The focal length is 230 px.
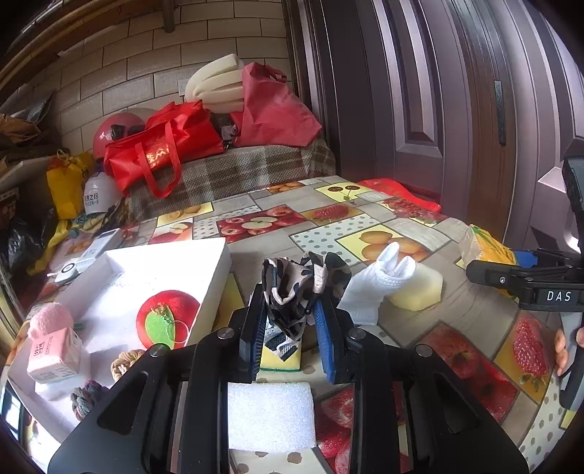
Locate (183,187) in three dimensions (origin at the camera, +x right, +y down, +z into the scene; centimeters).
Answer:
(-33.8, -16.1, 65.2)

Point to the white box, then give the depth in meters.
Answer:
(172,263), 0.301 meters

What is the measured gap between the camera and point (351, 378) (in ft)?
0.21

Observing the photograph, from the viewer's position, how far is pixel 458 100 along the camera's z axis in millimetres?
399

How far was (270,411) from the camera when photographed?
0.367 feet

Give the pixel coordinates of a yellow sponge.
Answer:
[416,288]

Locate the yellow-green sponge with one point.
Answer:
(277,362)

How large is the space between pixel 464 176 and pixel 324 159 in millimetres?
474

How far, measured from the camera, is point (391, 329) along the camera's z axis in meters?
0.18

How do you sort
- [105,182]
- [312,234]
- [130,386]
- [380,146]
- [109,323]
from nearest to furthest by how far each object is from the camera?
[130,386]
[109,323]
[312,234]
[105,182]
[380,146]

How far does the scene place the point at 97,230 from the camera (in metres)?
0.58

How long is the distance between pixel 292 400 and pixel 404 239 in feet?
0.94

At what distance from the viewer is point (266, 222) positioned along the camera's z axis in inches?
16.92

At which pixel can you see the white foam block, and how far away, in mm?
[270, 416], 109 mm

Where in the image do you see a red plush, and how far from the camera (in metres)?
(168, 317), 0.156 metres

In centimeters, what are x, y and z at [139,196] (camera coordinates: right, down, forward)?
(-48.6, -13.7, 60.8)

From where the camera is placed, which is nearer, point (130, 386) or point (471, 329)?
point (130, 386)

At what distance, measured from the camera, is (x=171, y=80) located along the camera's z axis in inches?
28.72

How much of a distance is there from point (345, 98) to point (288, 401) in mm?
878

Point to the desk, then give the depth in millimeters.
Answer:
[365,215], 406 millimeters

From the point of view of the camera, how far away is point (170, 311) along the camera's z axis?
0.16 meters

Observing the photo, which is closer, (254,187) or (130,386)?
(130,386)

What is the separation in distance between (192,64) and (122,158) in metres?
0.59
